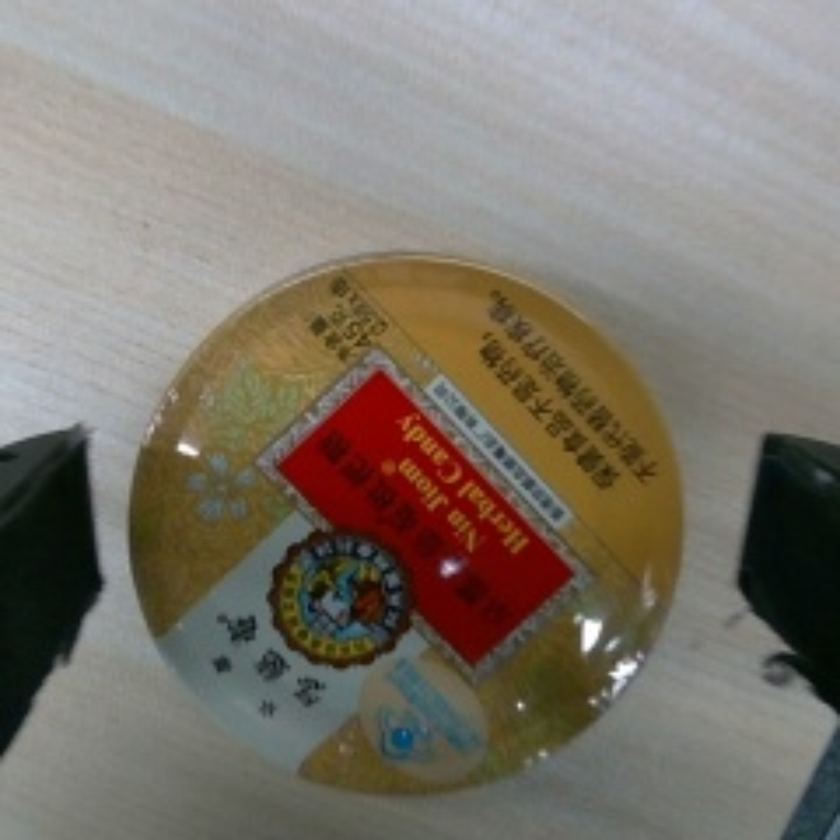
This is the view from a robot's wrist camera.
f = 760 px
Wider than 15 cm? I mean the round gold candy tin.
no
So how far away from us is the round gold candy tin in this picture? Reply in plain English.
Somewhere near 9 cm.
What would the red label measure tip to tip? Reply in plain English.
Somewhere around 4 cm.
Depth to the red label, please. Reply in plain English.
It's about 9 cm away.
